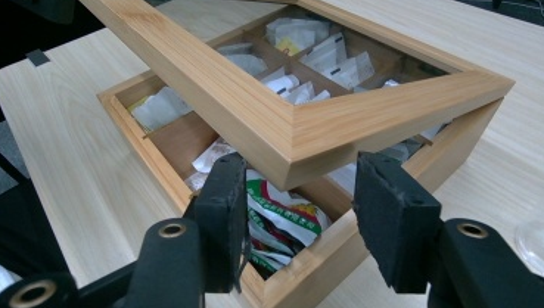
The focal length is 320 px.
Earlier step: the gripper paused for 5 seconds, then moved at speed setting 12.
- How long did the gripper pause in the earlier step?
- The gripper paused for 5 seconds.
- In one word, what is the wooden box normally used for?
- Storage
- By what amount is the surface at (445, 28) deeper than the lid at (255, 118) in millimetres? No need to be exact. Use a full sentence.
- Measured from the camera, the surface at (445, 28) sits behind the lid at (255, 118) by 338 millimeters.
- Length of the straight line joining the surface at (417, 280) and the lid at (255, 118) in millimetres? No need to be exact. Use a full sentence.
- From the surface at (417, 280) to the lid at (255, 118) it is 61 millimeters.
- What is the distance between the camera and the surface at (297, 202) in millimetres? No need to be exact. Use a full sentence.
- Looking through the camera, the surface at (297, 202) is about 198 millimeters away.
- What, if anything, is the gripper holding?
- The gripper doesn't appear to be holding anything, as its fingers are spread apart.
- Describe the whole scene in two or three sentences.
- A wooden box with compartments sits on a pale wood-grain table with its framed lid raised. Inside are many small packets, mostly white or pale, along with a colourful green, red and white one near the front. Two black gripper fingers reach in from the bottom of the view.
